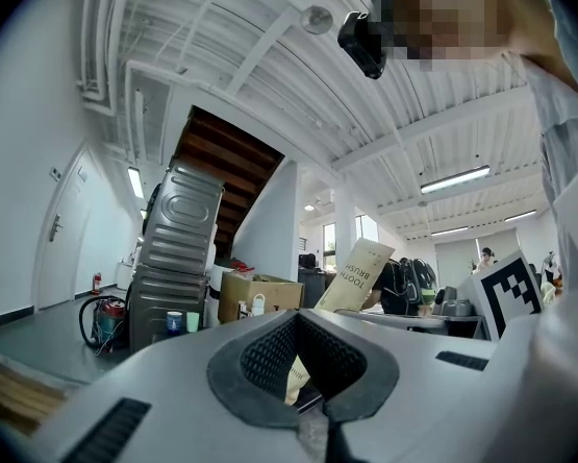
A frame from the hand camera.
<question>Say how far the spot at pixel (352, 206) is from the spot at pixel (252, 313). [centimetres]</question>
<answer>I'd say 207.9 cm.</answer>
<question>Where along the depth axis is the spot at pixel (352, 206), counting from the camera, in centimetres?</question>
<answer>Maybe 233.7 cm.</answer>
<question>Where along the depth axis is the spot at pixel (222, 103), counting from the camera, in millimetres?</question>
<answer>Approximately 1217 mm.</answer>
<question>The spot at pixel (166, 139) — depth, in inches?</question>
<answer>Roughly 60.7 in from the viewpoint.</answer>
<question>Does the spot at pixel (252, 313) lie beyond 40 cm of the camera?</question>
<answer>yes</answer>
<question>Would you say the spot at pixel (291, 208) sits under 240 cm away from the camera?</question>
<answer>yes</answer>
